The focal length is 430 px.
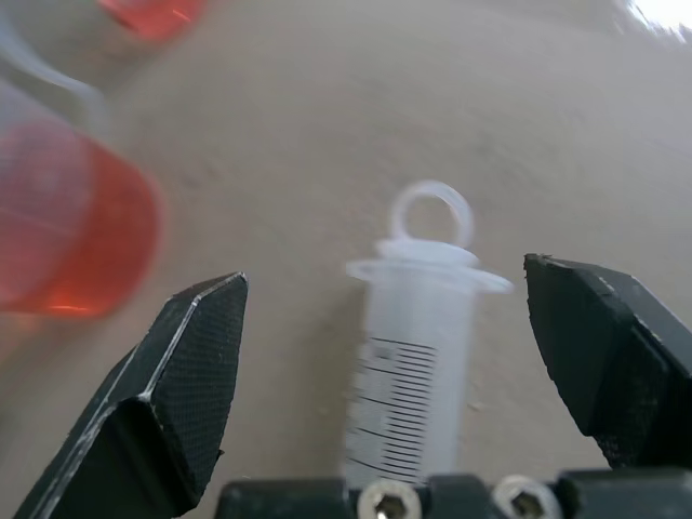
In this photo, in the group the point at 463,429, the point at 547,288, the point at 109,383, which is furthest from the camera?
the point at 463,429

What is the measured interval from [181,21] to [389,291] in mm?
200

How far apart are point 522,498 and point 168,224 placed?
17.8 cm

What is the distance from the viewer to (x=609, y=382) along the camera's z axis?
7.0cm

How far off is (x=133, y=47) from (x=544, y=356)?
0.830ft

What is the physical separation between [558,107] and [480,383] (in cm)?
11.1

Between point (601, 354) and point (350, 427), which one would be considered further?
point (350, 427)

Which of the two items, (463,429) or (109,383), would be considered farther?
(463,429)

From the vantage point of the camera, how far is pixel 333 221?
0.559ft

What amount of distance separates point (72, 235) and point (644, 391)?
17.2 cm

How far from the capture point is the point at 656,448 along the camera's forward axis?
61 millimetres

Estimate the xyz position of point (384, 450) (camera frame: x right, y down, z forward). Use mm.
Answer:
(12, 53, 118)

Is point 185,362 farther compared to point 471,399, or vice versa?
point 471,399

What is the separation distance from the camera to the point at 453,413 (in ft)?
0.41

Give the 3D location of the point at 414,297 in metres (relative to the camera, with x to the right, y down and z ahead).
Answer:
(0.022, 0.012, 0.126)

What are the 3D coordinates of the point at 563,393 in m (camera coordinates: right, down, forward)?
(0.044, 0.026, 0.083)

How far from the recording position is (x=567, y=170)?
15.6 centimetres

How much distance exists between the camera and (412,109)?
0.587 ft

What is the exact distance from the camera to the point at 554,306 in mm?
88

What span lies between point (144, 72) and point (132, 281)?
0.12m

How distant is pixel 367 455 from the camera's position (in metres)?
0.12

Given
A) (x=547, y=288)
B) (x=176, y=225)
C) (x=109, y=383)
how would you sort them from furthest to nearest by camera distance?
(x=176, y=225), (x=547, y=288), (x=109, y=383)

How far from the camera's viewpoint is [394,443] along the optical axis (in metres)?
0.12
